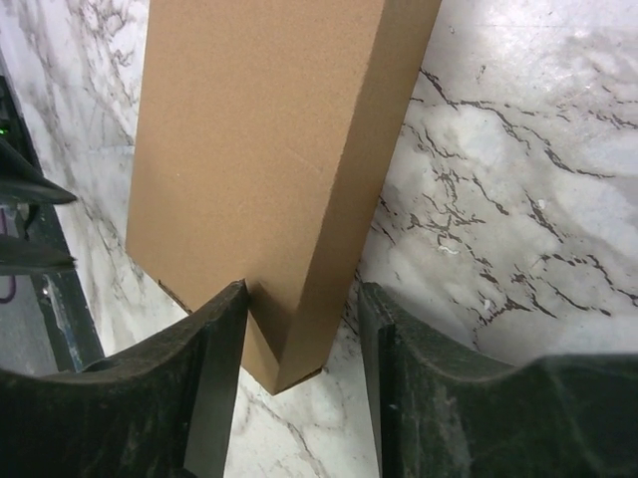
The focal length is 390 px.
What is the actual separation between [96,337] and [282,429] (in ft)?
0.793

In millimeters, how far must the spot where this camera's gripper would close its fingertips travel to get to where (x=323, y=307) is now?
10

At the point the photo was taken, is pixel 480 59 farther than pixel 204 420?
Yes

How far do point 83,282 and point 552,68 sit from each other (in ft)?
1.291

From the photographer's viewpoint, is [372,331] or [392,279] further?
[392,279]

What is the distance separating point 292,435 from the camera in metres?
0.192

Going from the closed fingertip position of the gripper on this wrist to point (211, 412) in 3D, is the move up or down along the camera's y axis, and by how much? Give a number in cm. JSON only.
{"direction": "down", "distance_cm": 2.4}

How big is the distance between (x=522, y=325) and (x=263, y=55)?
0.402 feet

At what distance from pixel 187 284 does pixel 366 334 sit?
9.2 cm

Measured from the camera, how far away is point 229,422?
0.114m

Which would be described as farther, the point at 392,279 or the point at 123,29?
the point at 123,29

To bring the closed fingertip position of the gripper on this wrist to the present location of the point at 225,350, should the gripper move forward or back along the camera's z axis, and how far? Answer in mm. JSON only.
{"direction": "back", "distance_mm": 41}

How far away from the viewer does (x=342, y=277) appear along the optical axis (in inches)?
5.94

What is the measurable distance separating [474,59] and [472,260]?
0.209 ft

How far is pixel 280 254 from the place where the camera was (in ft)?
0.453

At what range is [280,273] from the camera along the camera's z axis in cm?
13.9

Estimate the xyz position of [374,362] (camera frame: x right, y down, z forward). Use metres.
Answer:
(0.015, 0.035, 0.111)

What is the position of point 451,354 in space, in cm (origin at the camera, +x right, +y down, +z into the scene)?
(2.6, 2.3, 7.9)

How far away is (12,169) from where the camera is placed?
0.683ft

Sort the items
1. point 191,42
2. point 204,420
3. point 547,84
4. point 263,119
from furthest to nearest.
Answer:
point 191,42, point 263,119, point 547,84, point 204,420

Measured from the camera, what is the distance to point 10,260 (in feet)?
0.641

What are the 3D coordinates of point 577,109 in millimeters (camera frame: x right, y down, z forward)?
(70, -36, 106)

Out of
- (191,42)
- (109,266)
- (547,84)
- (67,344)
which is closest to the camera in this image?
(547,84)

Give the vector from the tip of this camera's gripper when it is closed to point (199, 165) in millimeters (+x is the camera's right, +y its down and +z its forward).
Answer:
(-44, -50, 15)

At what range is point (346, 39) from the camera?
0.372 feet

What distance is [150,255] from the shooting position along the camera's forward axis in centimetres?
20.2

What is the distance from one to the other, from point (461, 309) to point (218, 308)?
7.9 centimetres
